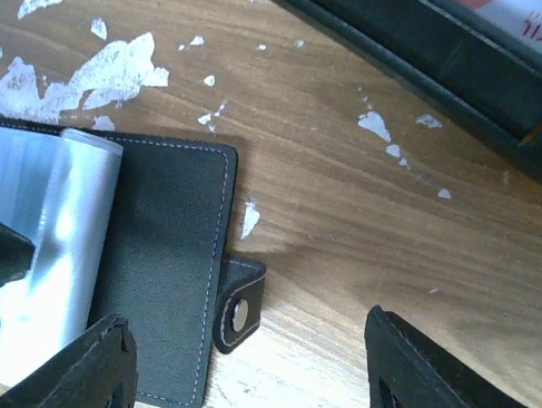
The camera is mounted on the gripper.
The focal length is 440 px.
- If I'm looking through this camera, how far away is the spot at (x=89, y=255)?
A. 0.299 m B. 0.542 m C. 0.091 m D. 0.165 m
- D
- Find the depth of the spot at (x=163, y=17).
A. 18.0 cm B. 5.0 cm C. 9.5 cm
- A
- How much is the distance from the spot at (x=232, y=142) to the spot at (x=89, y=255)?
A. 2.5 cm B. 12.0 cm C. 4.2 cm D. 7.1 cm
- D
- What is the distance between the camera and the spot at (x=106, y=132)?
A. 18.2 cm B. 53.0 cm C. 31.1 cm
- A
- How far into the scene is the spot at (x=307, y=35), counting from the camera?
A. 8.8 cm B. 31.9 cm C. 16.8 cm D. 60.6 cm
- C
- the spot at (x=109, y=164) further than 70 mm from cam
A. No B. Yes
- B
